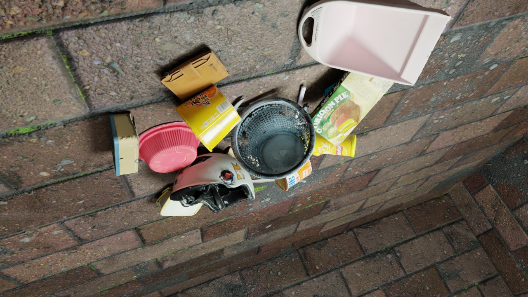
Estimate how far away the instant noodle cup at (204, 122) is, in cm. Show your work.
Opposite edges: (191, 97), (224, 137)
True span ≈ 12.4 cm
Apparent span = sqrt((224 - 191)^2 + (137 - 97)^2) = 52 px
Focal length ≈ 380 px
Distance from the camera = focal length * true span / apparent span = 380 * 12.4 / 52 = 90.6 cm
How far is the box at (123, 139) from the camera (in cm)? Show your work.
Opposite edges: (122, 112), (128, 174)
True span ≈ 15.2 cm
Apparent span = sqrt((128 - 122)^2 + (174 - 112)^2) = 62 px
Distance from the camera = focal length * true span / apparent span = 380 * 15.2 / 62 = 93.2 cm
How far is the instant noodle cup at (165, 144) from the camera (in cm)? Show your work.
Opposite edges: (138, 144), (199, 144)
True span ≈ 16.8 cm
Apparent span = 199 - 138 = 61 px
Distance from the camera = focal length * true span / apparent span = 380 * 16.8 / 61 = 104.7 cm
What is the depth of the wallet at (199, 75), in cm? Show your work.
Opposite edges: (169, 89), (220, 60)
True span ≈ 13.1 cm
Apparent span = sqrt((220 - 169)^2 + (89 - 60)^2) = 59 px
Distance from the camera = focal length * true span / apparent span = 380 * 13.1 / 59 = 84.4 cm
